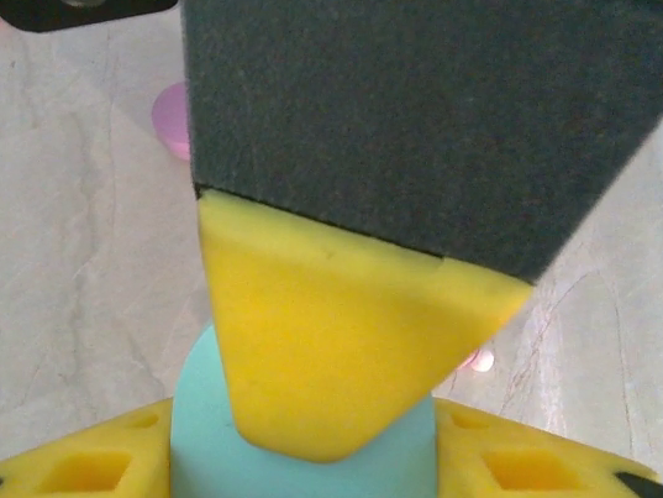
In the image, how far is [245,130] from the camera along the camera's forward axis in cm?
4.3

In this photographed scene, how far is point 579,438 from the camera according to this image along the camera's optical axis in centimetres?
23.4

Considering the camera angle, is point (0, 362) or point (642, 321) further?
point (642, 321)

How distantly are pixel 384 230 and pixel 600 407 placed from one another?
0.240 metres

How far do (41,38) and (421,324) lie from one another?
13.25 inches

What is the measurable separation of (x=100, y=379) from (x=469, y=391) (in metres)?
0.178

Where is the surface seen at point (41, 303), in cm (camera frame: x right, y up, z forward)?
(-14.8, -2.8, 23.8)

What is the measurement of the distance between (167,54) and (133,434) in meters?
0.273

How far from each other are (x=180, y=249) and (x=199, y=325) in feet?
0.139

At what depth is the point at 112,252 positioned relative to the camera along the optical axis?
0.815 ft

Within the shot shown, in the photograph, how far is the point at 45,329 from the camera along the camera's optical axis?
23.4 centimetres

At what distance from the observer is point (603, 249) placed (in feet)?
0.869

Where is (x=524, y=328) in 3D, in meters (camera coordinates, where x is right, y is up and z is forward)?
(0.096, -0.039, 0.249)

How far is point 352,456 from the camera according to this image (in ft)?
0.229

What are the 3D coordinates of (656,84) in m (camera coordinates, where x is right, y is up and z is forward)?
(0.023, 0.012, 0.036)

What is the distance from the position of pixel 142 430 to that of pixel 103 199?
8.51 inches

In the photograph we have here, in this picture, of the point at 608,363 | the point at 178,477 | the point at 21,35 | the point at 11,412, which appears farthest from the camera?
the point at 21,35

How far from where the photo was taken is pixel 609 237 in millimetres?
267

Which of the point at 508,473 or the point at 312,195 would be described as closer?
the point at 312,195

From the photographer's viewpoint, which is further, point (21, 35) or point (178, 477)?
point (21, 35)

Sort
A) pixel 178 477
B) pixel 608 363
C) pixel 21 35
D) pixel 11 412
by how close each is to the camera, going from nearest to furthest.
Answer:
pixel 178 477
pixel 11 412
pixel 608 363
pixel 21 35

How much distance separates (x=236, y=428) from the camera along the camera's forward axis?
0.226 feet

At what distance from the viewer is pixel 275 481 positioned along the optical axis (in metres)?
0.067
